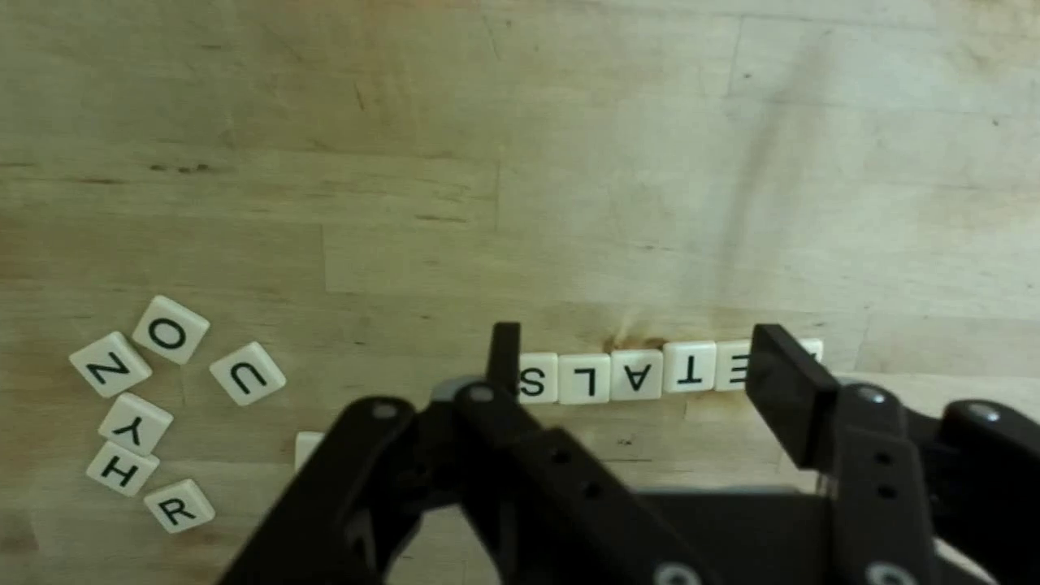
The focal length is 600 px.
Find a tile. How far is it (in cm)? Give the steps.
Pixel: (110, 364)
Endpoints: (85, 379), (136, 352)
Span in pixels = sqrt((136 - 85)^2 + (379 - 352)^2) = 58 px
Actual span: about 2.0 cm
Depth = focal length * actual span / span in pixels = 600 * 2.0 / 58 = 20.7 cm
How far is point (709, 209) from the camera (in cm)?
19.5
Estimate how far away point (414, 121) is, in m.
0.181
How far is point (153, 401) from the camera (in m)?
0.210
